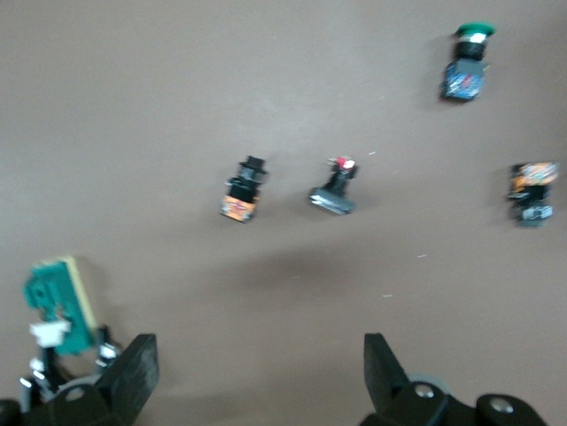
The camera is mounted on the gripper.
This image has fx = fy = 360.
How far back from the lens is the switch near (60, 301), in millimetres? 423
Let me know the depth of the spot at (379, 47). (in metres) 0.413
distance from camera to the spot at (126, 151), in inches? 17.2
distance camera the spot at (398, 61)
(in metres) 0.415
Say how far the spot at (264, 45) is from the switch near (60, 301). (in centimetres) 39.0
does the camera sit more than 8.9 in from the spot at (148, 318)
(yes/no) Yes
